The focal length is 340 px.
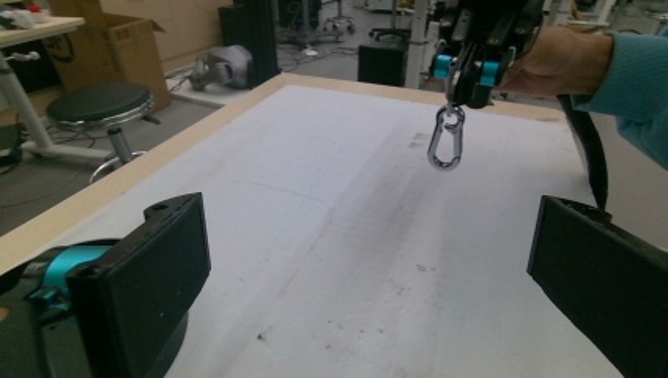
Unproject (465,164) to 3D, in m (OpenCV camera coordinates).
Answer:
(0.170, -0.032, 0.442)

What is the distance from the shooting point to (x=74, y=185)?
1.529 metres

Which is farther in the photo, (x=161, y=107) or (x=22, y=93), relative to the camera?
(x=161, y=107)

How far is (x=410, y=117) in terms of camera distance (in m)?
0.557

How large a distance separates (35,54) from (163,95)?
2.352 ft

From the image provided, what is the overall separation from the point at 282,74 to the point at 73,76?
1.939 m

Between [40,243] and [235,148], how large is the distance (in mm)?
236

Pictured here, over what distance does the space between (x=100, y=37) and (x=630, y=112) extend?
2.276 metres

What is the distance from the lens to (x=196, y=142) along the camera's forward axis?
526mm

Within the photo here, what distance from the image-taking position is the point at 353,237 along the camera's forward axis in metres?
0.335

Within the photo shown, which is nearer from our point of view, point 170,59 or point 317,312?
point 317,312

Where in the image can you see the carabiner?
(446, 140)

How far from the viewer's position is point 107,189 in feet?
1.385

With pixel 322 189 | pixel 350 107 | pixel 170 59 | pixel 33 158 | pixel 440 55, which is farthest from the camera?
pixel 170 59

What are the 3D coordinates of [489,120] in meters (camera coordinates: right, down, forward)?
(0.249, -0.110, 0.549)

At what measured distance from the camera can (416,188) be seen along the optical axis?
400 mm

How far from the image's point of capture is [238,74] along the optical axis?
2301 millimetres

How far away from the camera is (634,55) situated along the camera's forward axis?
283mm
